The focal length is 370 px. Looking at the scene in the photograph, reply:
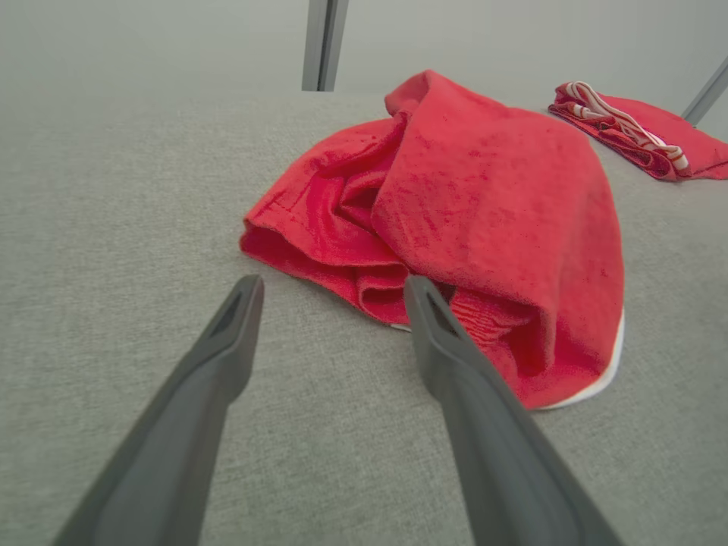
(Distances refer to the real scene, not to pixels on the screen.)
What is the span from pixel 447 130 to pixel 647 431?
178 millimetres

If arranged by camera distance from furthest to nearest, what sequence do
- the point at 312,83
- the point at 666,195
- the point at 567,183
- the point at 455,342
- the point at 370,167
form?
the point at 312,83, the point at 666,195, the point at 370,167, the point at 567,183, the point at 455,342

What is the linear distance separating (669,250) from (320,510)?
1.032 feet

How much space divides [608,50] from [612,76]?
0.07 meters

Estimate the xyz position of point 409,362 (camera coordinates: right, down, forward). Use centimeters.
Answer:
(2.1, 4.2, 17.9)

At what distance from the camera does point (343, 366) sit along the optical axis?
0.17m

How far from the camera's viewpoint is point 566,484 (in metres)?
0.06

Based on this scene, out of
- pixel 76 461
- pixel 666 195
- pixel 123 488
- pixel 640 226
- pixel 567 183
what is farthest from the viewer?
pixel 666 195

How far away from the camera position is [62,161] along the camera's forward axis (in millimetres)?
225

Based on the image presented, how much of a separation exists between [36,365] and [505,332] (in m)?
0.19

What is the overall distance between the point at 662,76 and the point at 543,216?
1.09 metres

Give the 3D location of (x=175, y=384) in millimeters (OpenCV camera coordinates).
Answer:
(-36, 21, 69)

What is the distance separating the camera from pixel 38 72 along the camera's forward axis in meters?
0.50

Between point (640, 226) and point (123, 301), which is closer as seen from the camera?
point (123, 301)

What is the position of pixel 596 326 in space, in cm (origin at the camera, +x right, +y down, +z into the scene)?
(10.7, 2.5, 17.6)

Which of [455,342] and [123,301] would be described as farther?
[123,301]

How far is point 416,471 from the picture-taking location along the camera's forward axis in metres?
0.15

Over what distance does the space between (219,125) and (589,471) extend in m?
0.32

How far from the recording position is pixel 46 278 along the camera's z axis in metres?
0.17

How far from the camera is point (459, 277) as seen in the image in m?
0.15

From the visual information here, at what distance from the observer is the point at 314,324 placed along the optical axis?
7.09 inches

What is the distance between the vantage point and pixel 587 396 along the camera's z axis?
19.1cm
